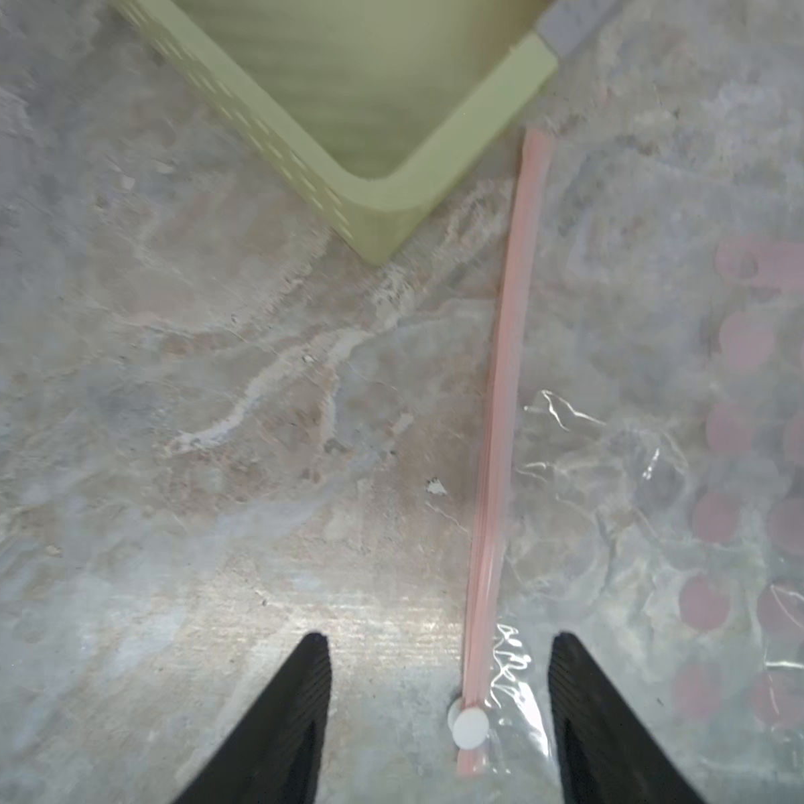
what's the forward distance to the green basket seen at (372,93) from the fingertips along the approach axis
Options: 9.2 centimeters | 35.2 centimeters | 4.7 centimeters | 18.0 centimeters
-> 18.0 centimeters
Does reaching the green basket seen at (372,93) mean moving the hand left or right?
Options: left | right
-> left
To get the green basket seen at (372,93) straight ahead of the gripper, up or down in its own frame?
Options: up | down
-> up
